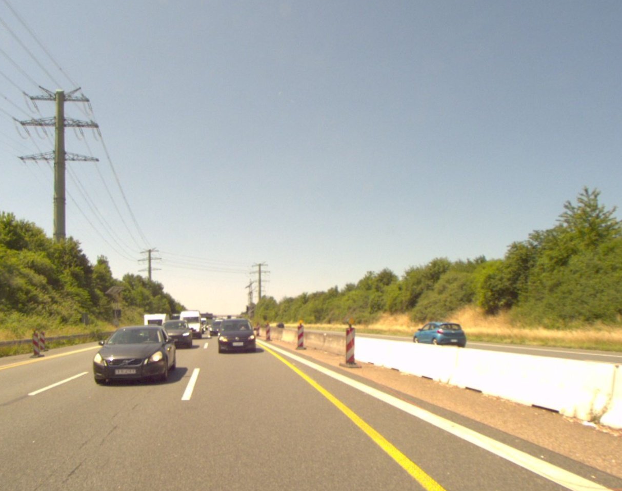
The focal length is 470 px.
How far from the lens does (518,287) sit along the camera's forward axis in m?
47.2

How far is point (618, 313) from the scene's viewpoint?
33.3 m

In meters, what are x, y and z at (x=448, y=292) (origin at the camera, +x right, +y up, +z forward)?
(16.21, -6.21, 59.95)

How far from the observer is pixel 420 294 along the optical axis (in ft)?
234

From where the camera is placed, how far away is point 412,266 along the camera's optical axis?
79.1 m

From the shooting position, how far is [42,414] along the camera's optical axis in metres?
7.58

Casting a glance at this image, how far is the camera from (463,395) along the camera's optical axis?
31.2 feet

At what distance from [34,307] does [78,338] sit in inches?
257

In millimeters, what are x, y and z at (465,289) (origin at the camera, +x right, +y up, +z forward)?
(17460, -5604, 57516)

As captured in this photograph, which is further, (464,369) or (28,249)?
(28,249)

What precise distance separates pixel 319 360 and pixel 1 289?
98.9ft

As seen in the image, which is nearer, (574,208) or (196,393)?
(196,393)

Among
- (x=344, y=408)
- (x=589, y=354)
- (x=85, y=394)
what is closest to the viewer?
(x=344, y=408)

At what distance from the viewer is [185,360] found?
59.6 ft

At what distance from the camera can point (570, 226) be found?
45150 millimetres

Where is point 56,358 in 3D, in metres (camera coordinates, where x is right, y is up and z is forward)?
(-12.36, -5.35, 20.44)

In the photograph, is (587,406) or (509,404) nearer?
(587,406)

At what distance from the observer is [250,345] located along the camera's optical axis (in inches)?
828

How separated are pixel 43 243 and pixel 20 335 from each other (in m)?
30.7

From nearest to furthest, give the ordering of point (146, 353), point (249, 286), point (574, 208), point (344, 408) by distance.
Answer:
1. point (344, 408)
2. point (146, 353)
3. point (574, 208)
4. point (249, 286)

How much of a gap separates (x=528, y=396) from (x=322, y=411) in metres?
3.37

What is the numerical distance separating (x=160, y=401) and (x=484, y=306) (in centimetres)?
4945

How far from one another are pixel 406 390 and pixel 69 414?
682 cm
